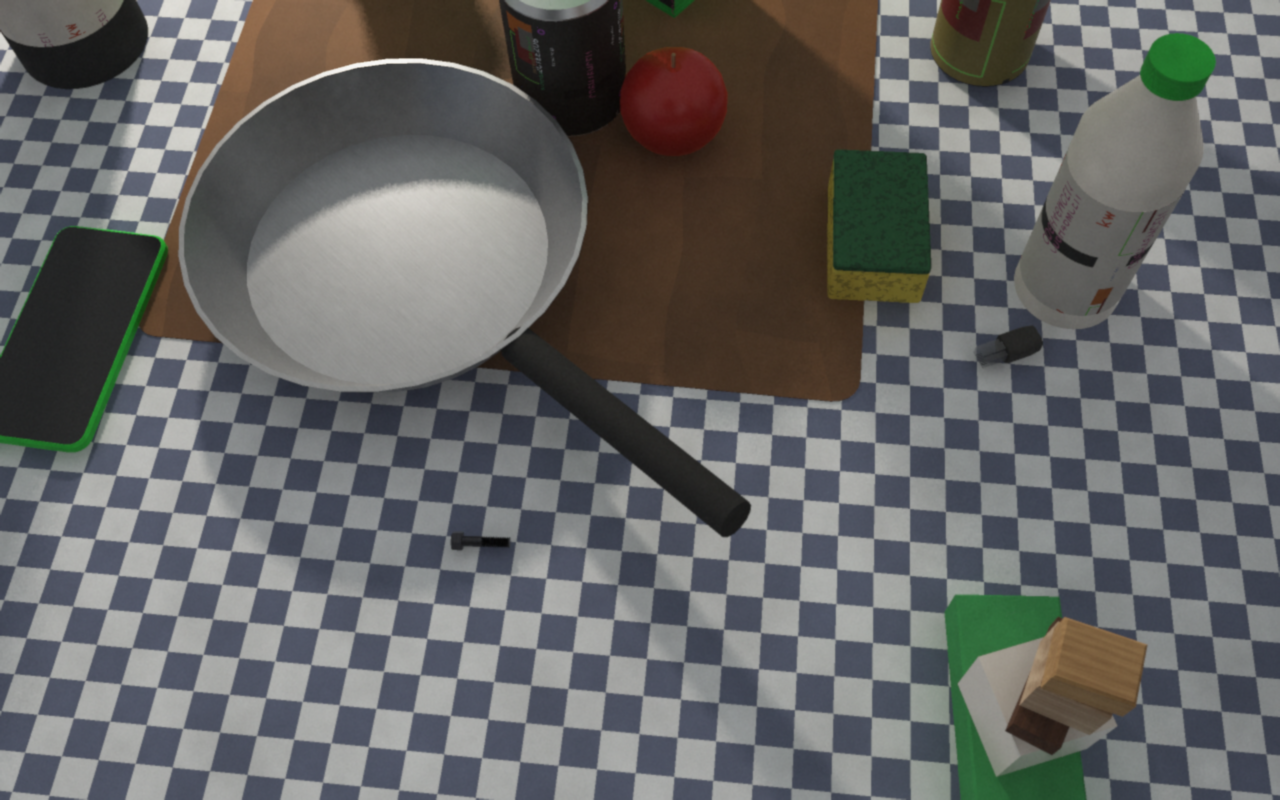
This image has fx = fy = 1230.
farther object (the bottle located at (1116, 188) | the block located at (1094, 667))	the bottle
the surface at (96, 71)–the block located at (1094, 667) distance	72 cm
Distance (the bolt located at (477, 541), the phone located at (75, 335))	28 cm
